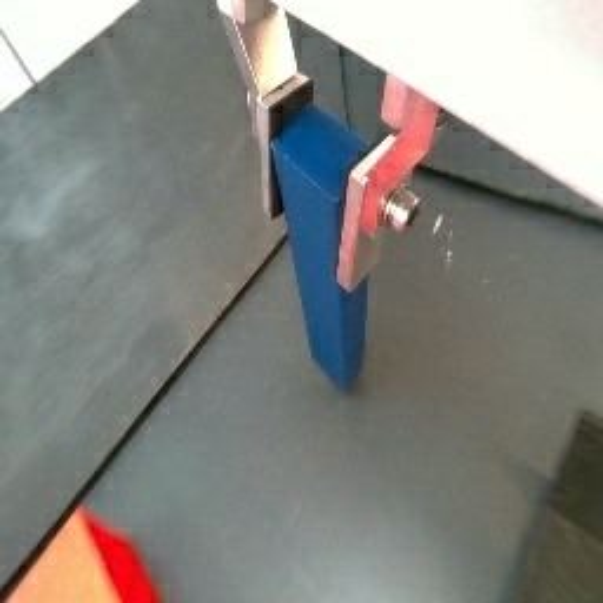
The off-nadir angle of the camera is 44 degrees.
